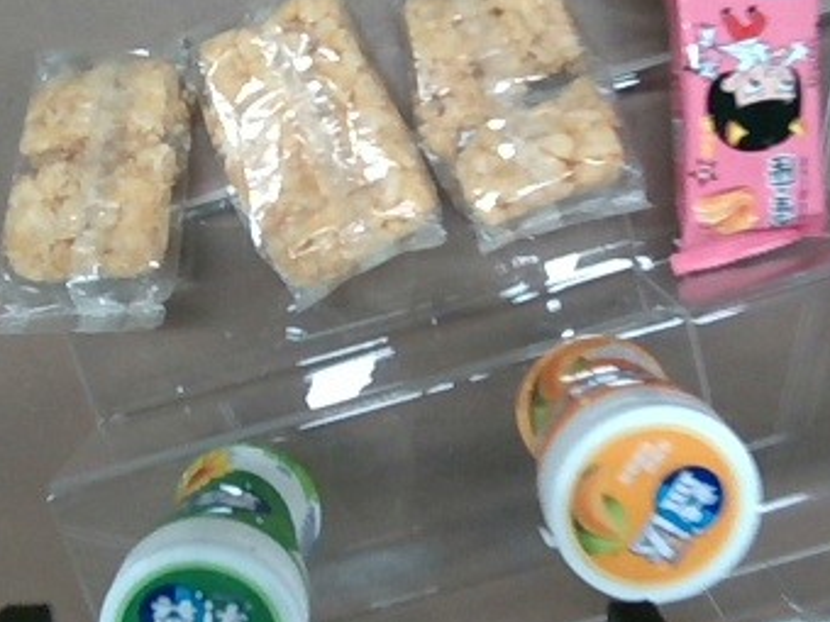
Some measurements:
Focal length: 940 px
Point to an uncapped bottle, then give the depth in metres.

The camera can't see the uncapped bottle from here.

